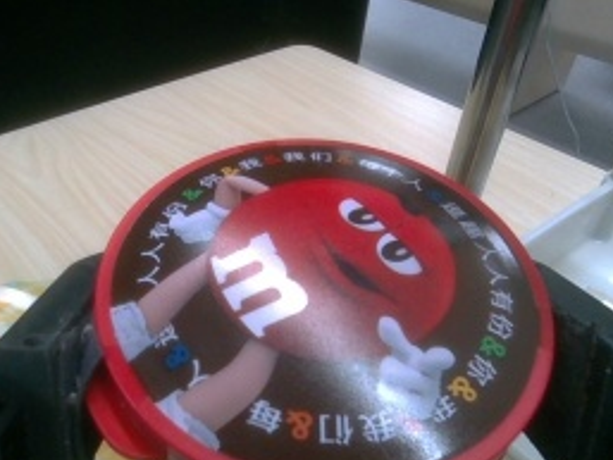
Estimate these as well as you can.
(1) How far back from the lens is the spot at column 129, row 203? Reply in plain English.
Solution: Maybe 35.6 cm.
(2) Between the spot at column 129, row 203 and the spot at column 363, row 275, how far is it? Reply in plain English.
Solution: I'd say 30.9 cm.
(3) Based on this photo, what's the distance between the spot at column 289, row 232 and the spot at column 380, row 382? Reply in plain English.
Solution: I get 2.8 cm.
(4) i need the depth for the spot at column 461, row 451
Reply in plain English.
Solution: About 6.2 cm.
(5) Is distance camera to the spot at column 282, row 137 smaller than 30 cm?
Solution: no
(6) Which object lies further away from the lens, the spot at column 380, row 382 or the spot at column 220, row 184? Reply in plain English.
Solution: Looks like the spot at column 220, row 184.
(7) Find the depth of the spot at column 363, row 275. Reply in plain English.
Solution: It's roughly 7.8 cm from the lens.
